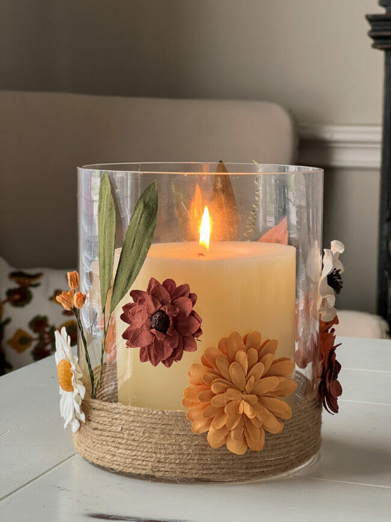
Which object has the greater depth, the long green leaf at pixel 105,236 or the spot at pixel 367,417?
The spot at pixel 367,417 is more distant.
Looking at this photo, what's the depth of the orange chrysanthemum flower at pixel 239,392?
Maybe 64.2 cm.
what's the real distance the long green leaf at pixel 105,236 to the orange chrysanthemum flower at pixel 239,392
About 12.9 cm.
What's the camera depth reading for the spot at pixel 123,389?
Depth: 67.1 cm.
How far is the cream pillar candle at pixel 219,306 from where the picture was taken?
Looks like 64.7 cm.
